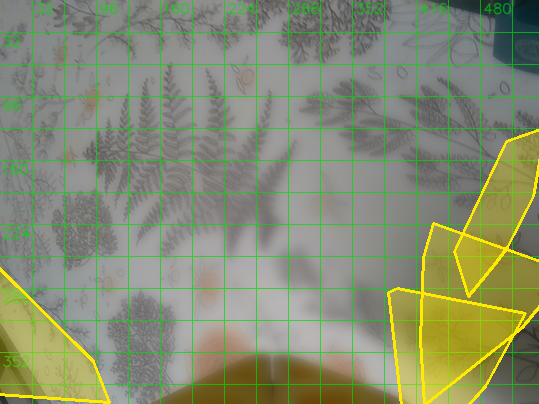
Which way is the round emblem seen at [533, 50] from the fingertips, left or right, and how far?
3.0 inches right.

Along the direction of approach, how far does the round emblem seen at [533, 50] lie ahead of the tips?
1.9 inches.

